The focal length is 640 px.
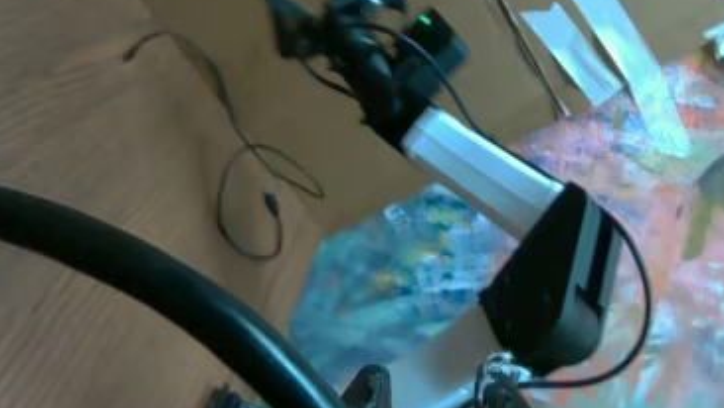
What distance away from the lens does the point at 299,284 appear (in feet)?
3.177

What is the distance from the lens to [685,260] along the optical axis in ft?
3.348

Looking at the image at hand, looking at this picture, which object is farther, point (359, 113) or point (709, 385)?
point (709, 385)

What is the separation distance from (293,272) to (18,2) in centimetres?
48.2

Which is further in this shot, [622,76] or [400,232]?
[400,232]

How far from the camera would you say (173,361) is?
70.8 cm

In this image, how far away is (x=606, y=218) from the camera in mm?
479

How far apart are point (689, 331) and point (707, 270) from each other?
0.134 m

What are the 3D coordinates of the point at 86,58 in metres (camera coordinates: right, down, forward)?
(-0.326, -0.175, 0.802)

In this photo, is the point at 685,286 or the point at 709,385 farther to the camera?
the point at 709,385

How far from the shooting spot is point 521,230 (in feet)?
1.699

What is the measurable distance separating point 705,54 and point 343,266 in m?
0.676

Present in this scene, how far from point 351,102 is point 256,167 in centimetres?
17.8

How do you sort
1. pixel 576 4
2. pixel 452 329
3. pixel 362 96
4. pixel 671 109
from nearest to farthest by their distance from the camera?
1. pixel 452 329
2. pixel 362 96
3. pixel 576 4
4. pixel 671 109

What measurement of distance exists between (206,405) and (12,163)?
0.310 metres

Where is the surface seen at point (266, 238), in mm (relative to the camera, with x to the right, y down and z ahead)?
(-133, 48, 945)

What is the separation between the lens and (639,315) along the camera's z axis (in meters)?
1.088

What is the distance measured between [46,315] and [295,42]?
1.185 feet

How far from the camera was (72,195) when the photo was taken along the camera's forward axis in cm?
69.7

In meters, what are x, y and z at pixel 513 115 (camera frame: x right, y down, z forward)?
(0.227, -0.132, 0.937)

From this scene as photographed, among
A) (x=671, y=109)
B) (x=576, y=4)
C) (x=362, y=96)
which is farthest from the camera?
(x=671, y=109)

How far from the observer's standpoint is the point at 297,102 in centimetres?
98.7

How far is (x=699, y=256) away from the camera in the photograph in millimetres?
1014
